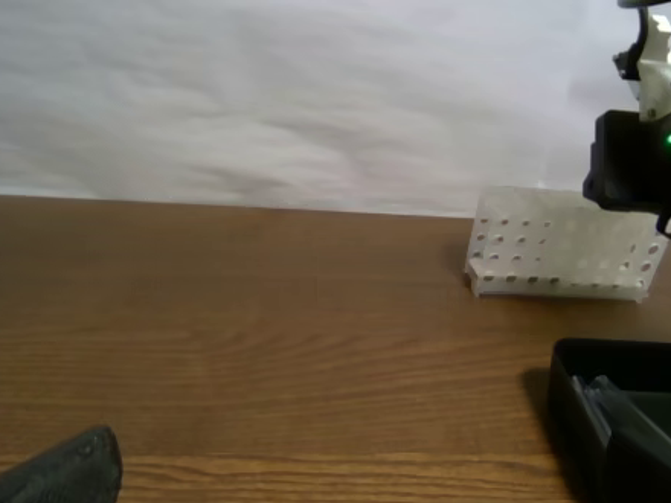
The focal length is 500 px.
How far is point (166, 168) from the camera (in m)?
0.602
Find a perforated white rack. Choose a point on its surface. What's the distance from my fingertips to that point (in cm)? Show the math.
Where the fingertips would meet: pixel (358, 458), depth ≈ 9.6 cm
Perforated white rack: pixel (558, 249), depth ≈ 47.0 cm
Ahead = object depth - fingertip depth = 47.0 - 9.6 = 37.4 cm
Right of the fingertips ≈ 19.2 cm
Down from the fingertips ≈ -6.1 cm
Straight-line distance = √(ahead² + right² + down²) = √(37.4² + 19.2² + (-6.1)²) = 42.5 cm
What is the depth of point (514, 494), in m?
0.294
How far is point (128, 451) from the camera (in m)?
0.299
